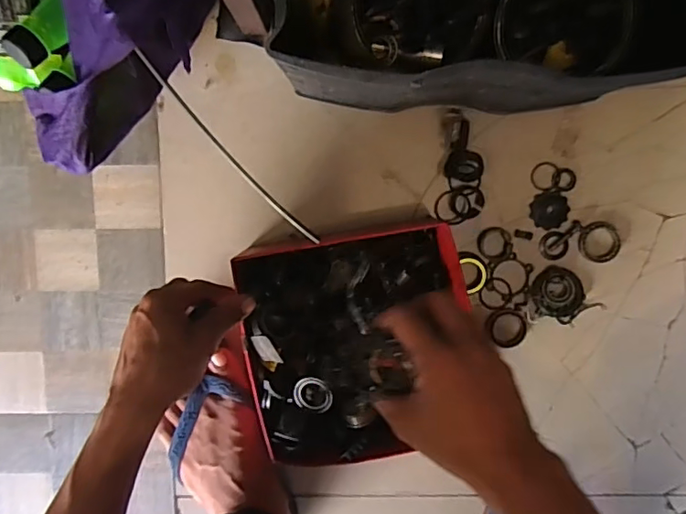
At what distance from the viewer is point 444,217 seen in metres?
0.563

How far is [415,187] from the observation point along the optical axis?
0.562 metres

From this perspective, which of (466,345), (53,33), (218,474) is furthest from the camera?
(218,474)

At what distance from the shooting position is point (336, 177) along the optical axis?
56.5 centimetres

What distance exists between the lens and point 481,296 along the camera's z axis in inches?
22.69

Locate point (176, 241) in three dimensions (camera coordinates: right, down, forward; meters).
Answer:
(-0.174, -0.016, 0.573)

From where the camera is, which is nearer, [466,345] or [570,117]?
[466,345]

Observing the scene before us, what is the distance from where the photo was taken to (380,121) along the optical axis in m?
0.554

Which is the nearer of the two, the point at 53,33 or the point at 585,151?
the point at 53,33

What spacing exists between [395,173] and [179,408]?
1.066ft

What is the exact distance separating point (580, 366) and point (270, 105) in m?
0.427

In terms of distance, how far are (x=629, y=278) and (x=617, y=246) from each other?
0.037 metres

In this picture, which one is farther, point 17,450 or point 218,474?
point 17,450

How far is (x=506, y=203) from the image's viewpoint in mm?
563

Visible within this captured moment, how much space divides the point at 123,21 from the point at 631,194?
496 mm

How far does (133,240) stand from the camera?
22.64 inches

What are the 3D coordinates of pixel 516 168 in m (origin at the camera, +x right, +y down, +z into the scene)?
(0.177, -0.090, 0.560)

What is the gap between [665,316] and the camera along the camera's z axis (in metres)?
0.580

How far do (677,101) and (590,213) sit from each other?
0.136 metres

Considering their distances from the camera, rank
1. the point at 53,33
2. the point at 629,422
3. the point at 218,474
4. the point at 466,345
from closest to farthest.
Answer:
1. the point at 466,345
2. the point at 53,33
3. the point at 218,474
4. the point at 629,422

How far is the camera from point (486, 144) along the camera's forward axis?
0.553 m

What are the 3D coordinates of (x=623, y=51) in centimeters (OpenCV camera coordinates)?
(21.4, -15.7, 41.8)

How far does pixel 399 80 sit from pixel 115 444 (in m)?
0.322
